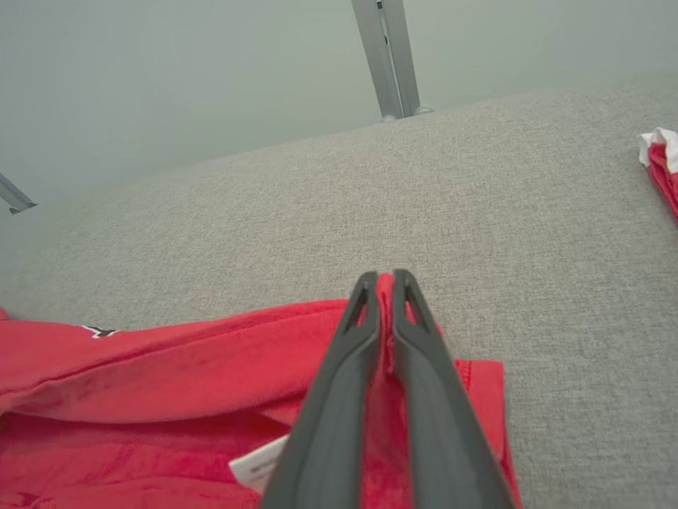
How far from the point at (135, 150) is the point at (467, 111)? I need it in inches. 28.9 in
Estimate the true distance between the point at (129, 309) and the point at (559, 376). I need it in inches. 10.3 in
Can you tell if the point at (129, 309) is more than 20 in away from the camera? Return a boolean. false
